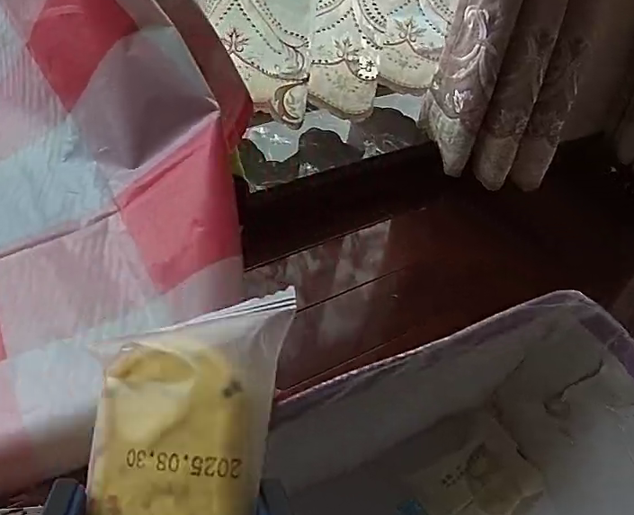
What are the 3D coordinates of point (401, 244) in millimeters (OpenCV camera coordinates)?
(177, -31, 1152)

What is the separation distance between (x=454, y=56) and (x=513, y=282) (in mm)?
476

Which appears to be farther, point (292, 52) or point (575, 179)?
point (575, 179)

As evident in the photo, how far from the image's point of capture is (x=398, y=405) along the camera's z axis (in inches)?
9.84

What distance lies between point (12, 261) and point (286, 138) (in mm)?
961

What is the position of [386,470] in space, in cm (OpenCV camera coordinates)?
(4.2, 11.4, 28.8)

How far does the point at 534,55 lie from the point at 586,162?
0.694 metres

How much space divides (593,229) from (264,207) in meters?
0.877

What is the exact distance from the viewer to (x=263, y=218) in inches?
42.39

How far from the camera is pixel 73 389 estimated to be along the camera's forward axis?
0.508ft

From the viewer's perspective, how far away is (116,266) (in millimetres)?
189

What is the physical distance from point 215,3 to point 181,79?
755mm

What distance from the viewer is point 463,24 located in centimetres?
95.1

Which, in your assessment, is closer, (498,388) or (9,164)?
(9,164)

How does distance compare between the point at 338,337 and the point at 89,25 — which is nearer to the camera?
the point at 89,25

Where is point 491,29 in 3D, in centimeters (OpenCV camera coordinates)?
(32.2, -39.9, 88.1)

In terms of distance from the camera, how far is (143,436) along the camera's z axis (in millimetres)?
106

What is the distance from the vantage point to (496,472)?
0.292 meters

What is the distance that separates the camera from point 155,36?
0.215 metres

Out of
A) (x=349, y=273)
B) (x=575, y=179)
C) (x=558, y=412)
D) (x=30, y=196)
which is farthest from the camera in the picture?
(x=575, y=179)

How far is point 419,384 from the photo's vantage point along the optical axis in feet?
0.787

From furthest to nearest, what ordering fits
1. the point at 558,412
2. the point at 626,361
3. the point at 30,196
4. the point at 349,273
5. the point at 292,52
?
the point at 349,273, the point at 292,52, the point at 558,412, the point at 626,361, the point at 30,196

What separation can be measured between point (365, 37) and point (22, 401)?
0.980 metres
